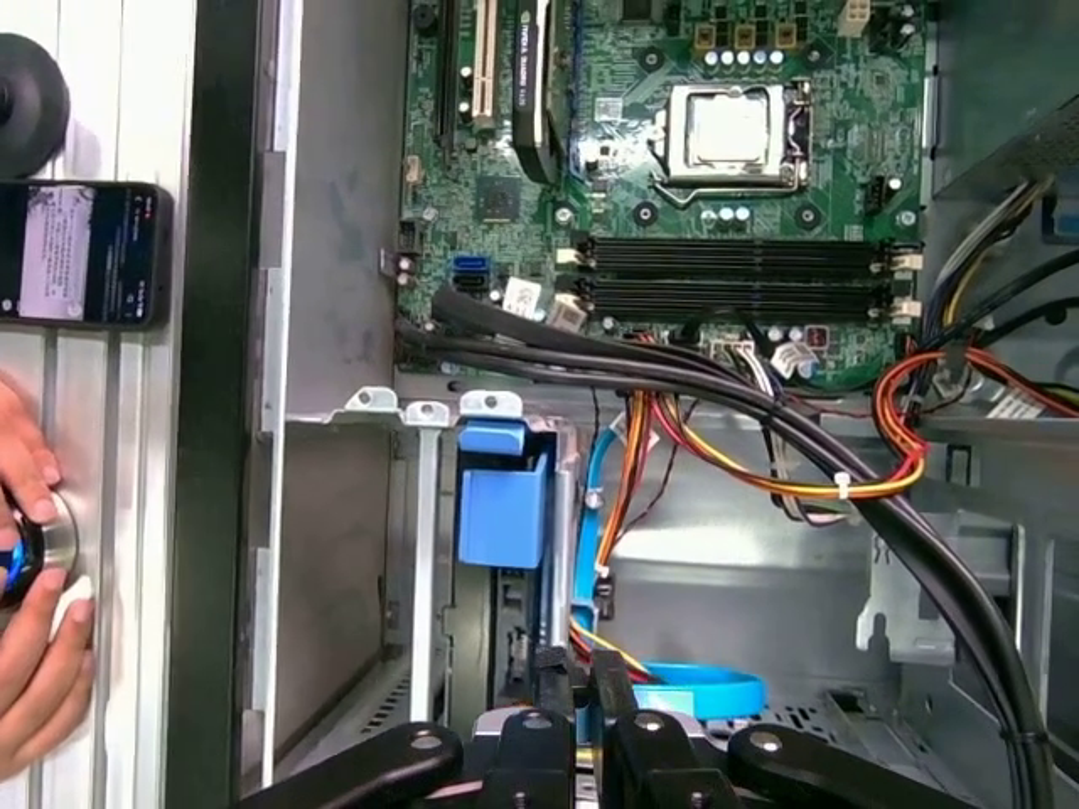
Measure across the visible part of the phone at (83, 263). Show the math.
Real size ≈ 7.8 cm
Opposite edges: (82, 326), (86, 183)
Apparent size = sqrt((86 - 82)^2 + (326 - 183)^2) = 143 px
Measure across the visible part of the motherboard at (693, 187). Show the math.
Real size ≈ 24.3 cm
Opposite edges: (403, 175), (921, 197)
Apparent size = sqrt((921 - 403)^2 + (197 - 175)^2) = 518 px
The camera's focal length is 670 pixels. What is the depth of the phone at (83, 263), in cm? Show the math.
Distance = focal length * real size / apparent size = 670 * 7.8 / 143 = 36.5 cm
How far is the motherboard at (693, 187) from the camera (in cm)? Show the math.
Distance = focal length * real size / apparent size = 670 * 24.3 / 518 = 31.4 cm
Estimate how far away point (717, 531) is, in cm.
32.9
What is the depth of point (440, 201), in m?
0.329
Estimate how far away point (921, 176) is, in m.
0.304
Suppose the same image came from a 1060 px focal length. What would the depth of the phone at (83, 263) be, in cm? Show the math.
Distance = focal length * real size / apparent size = 1060 * 7.8 / 143 = 57.8 cm
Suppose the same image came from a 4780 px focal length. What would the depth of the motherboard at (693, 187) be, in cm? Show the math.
Distance = focal length * real size / apparent size = 4780 * 24.3 / 518 = 224.2 cm
